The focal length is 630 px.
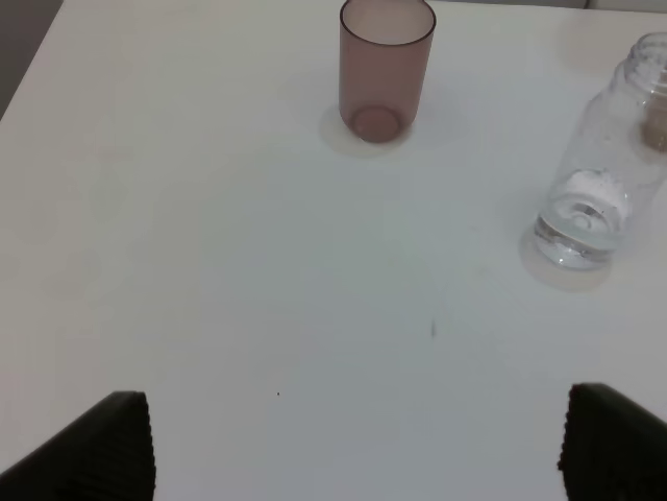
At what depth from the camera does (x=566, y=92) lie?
0.543 metres

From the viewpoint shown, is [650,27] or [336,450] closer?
[336,450]

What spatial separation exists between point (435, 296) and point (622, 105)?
0.502ft

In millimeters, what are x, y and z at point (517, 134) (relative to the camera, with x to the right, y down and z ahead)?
(147, -89, 507)

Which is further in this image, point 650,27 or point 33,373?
point 650,27

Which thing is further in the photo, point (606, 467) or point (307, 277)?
point (307, 277)

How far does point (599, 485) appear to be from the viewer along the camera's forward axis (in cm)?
10.3

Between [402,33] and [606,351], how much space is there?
0.263m

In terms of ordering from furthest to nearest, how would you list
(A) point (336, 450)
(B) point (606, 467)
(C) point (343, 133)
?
(C) point (343, 133)
(A) point (336, 450)
(B) point (606, 467)

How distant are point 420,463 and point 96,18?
49.3 cm

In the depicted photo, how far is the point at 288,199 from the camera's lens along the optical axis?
1.491 feet

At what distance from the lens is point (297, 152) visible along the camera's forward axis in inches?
19.14

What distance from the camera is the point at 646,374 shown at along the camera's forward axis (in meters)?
0.373

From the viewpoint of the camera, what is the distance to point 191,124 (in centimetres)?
50.3

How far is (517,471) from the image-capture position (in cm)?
33.5

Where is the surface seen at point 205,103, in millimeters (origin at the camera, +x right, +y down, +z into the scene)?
(-103, -116, 520)

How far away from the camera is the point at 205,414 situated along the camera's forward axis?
13.79 inches

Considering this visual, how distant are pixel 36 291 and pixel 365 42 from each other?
0.266 meters

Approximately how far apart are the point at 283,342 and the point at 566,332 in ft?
0.565

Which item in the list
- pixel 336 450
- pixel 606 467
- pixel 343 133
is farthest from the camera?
pixel 343 133

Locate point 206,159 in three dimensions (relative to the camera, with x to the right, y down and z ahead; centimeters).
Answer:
(-9.4, -6.6, 47.9)

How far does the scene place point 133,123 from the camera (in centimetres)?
50.2

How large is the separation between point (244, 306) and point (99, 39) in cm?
32.4
